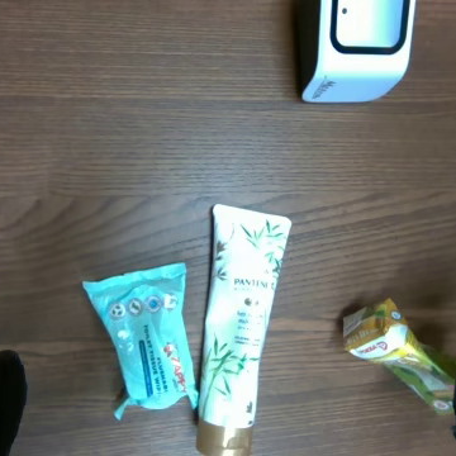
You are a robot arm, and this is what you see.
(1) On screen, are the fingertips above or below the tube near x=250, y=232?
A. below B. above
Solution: A
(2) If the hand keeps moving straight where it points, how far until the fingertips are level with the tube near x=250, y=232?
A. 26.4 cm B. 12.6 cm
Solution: A
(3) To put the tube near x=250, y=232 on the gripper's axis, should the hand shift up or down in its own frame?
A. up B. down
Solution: B
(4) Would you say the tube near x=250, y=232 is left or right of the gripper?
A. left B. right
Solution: B
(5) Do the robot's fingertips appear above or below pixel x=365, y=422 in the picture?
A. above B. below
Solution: A
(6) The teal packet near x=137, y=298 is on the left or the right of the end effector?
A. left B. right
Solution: A
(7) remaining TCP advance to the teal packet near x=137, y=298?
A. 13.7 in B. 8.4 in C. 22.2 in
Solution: B
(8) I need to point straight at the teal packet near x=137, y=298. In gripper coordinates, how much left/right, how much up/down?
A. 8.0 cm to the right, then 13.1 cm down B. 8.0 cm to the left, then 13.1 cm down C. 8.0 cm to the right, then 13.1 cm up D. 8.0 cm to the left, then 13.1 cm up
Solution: B
